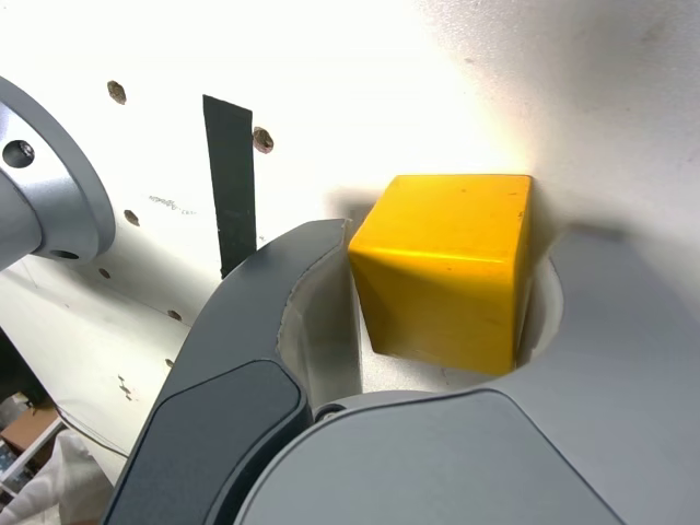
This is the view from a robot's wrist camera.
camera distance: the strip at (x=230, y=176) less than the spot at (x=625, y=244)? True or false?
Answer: false
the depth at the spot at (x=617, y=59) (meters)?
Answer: about 0.095m
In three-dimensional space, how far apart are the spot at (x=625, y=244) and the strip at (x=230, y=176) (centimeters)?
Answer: about 13.4cm
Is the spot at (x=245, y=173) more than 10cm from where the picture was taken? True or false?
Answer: true
